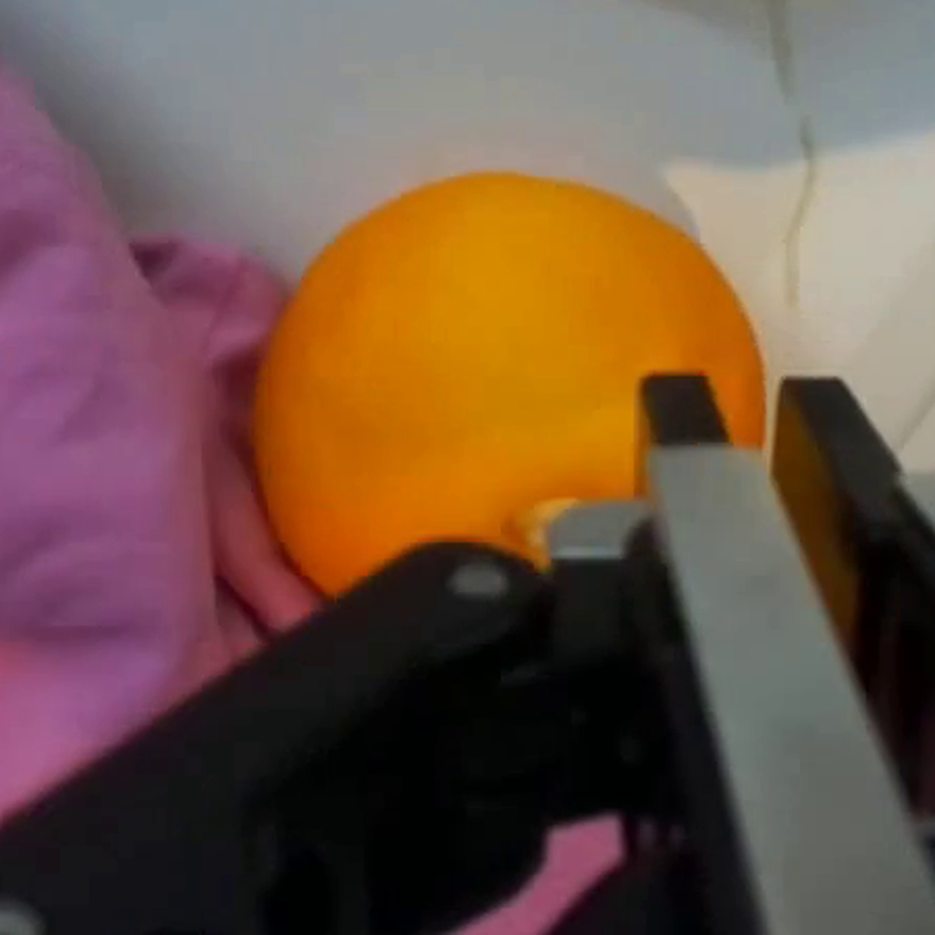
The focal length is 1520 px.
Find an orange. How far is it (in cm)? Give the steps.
Position in the image: (470, 343)
Edges: (258, 487), (707, 254)
Apparent size = √((707 - 258)² + (487 - 254)²) = 506 px
Actual size ≈ 8.0 cm
Distance = focal length · actual size / apparent size = 1520 · 8.0 / 506 = 24.0 cm
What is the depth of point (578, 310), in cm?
22.6
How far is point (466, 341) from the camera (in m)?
0.223
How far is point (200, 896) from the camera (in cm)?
8.5
